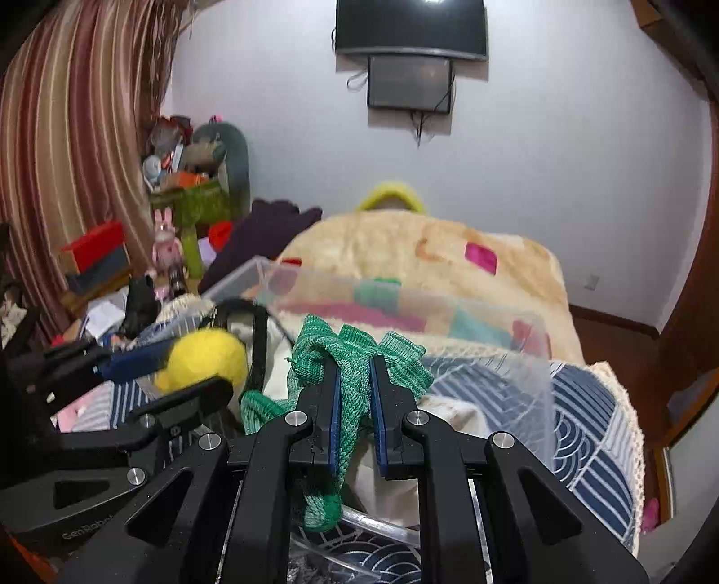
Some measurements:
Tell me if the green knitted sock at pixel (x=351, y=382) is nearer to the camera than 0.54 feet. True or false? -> true
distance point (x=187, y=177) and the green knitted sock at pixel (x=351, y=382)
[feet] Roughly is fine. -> 5 feet
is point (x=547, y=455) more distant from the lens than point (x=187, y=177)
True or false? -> false
